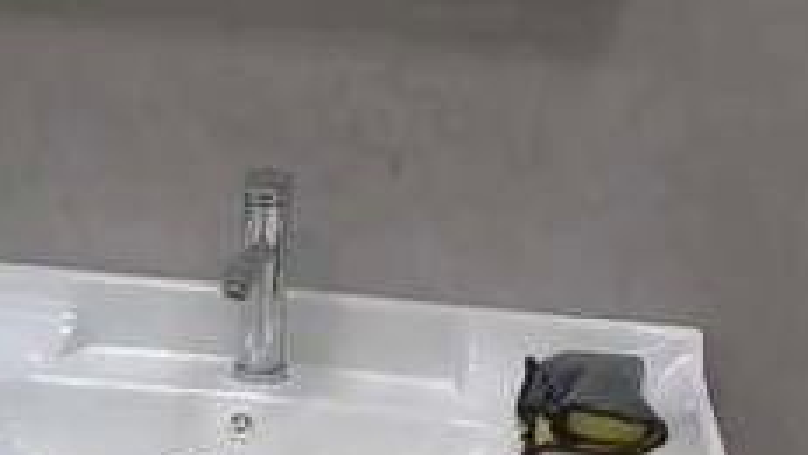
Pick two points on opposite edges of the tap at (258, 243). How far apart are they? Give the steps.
True size ≈ 19.7 cm
Edge pixels: (255, 379), (260, 169)
Apparent size = sqrt((260 - 255)^2 + (379 - 169)^2) = 210 px
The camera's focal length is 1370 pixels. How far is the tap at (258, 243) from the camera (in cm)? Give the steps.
Distance = focal length * true size / apparent size = 1370 * 19.7 / 210 = 128.5 cm
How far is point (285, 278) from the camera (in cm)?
125.0
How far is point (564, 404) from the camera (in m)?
1.132
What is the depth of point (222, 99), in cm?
130.4
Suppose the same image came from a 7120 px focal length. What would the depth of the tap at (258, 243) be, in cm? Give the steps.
Distance = focal length * true size / apparent size = 7120 * 19.7 / 210 = 667.9 cm
